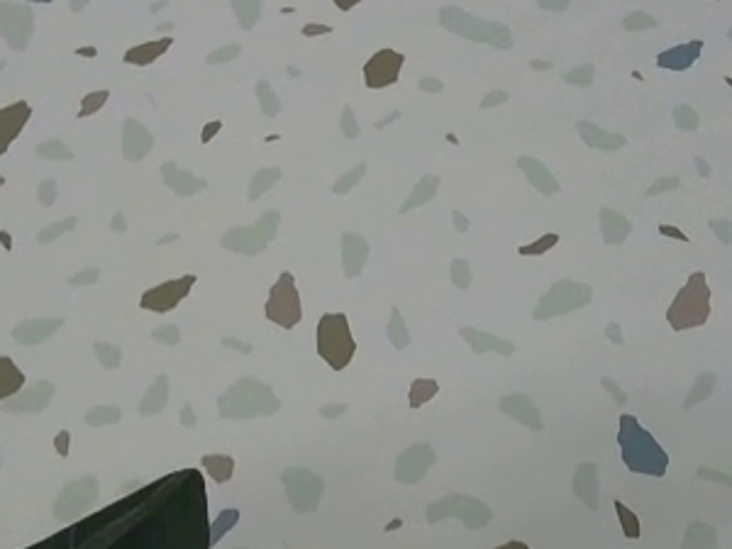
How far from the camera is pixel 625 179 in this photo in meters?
0.332

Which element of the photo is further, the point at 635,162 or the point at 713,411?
the point at 635,162

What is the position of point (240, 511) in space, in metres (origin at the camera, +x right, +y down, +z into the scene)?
(-0.038, 0.072, 0.292)

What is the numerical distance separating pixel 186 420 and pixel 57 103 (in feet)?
0.471

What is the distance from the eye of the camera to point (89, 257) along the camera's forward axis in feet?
1.136

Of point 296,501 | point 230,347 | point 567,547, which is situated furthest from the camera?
point 230,347

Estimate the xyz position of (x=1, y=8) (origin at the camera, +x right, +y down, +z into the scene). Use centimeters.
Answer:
(-14.2, -10.4, 41.2)

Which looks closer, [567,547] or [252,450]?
[567,547]

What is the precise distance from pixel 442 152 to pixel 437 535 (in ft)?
0.455

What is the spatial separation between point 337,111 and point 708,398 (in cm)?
17.0

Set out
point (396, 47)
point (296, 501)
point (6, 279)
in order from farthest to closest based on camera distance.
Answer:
point (396, 47) → point (6, 279) → point (296, 501)

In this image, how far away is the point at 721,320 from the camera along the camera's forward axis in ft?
0.983

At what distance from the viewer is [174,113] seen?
1.225 feet

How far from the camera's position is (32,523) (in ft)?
0.985

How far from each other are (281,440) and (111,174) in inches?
4.88

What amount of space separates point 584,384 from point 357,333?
0.076 m

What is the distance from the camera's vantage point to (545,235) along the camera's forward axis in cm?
32.5

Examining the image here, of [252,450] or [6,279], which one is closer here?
[252,450]

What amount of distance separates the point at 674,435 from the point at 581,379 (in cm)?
3.4

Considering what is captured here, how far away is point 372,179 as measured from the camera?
346 mm

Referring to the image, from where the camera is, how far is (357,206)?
34.2 centimetres

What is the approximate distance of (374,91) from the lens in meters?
0.366

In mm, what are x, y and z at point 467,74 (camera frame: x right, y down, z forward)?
(38, -74, 364)
